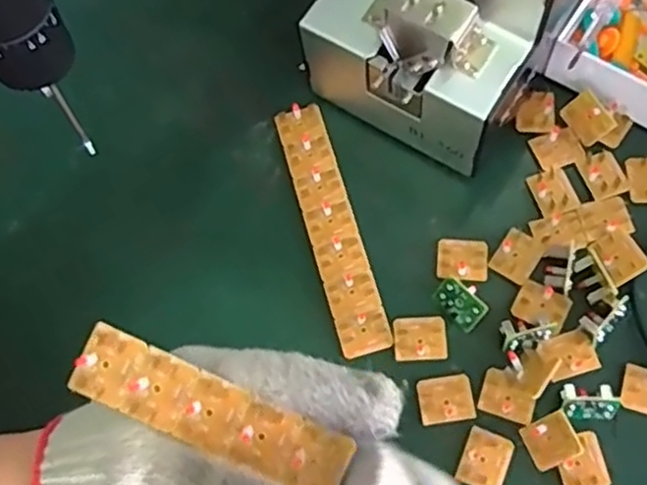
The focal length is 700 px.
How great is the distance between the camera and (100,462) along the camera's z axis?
299mm

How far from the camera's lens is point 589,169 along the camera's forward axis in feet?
1.426

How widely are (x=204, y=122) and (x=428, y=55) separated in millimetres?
174

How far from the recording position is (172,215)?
46.1 centimetres

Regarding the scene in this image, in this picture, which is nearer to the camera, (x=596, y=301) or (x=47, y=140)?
(x=596, y=301)

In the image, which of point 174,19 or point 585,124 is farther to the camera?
point 174,19

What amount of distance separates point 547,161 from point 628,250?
0.075 meters

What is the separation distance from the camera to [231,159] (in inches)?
18.37

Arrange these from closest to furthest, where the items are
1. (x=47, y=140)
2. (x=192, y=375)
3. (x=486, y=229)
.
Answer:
(x=192, y=375)
(x=486, y=229)
(x=47, y=140)

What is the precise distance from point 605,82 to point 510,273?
13.9 centimetres

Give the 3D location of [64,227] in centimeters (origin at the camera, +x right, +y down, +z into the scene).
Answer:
(-16.8, -1.0, 46.2)

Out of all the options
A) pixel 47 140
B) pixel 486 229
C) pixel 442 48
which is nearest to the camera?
pixel 442 48

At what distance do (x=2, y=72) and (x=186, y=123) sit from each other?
216 mm

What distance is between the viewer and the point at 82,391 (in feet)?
0.964

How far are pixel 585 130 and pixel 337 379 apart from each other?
0.254 meters

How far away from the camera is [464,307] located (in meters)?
0.401

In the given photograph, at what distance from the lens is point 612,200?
425 millimetres

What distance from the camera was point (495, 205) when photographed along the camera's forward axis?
1.434 ft

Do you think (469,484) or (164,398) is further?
(469,484)

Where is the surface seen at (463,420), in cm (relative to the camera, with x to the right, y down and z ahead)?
(7.8, 9.9, 38.9)

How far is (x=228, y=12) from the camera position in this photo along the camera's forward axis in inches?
20.25

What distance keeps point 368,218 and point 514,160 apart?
104mm

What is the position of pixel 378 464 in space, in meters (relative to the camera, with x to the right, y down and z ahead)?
(0.021, 0.084, 0.267)
